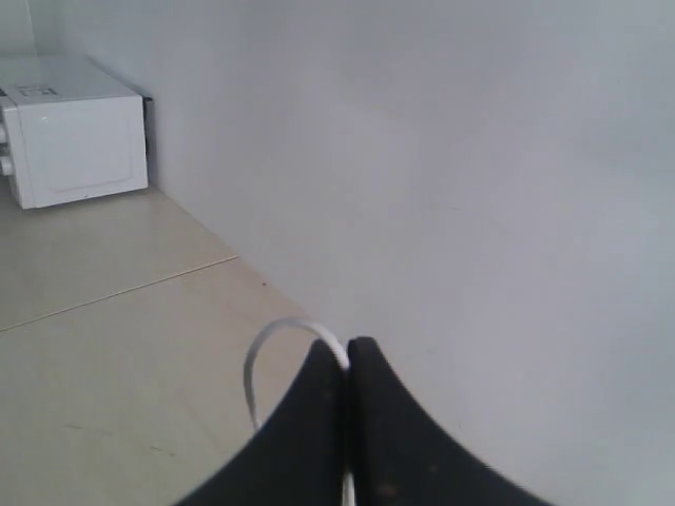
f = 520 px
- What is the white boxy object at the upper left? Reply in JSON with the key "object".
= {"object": "white box-shaped appliance"}
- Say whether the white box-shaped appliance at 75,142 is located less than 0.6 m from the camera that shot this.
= no
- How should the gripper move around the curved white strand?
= Slowly, without snagging or pinching it.
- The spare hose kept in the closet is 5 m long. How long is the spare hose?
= The spare hose is 5 m long.
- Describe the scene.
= A dark gripper and a curved white cable are at the bottom of the view, over a beige surface with a thin seam across it. A white, box-shaped appliance sits at the upper left. A plain, pale wall fills most of the right side.
